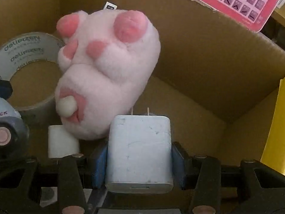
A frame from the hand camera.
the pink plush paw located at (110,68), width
6.6 centimeters

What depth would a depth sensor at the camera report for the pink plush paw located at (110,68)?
14.6 centimeters

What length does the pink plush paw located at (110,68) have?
9.3 centimeters

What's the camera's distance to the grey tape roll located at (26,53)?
21.6 centimeters

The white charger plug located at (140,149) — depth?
13.2 centimeters

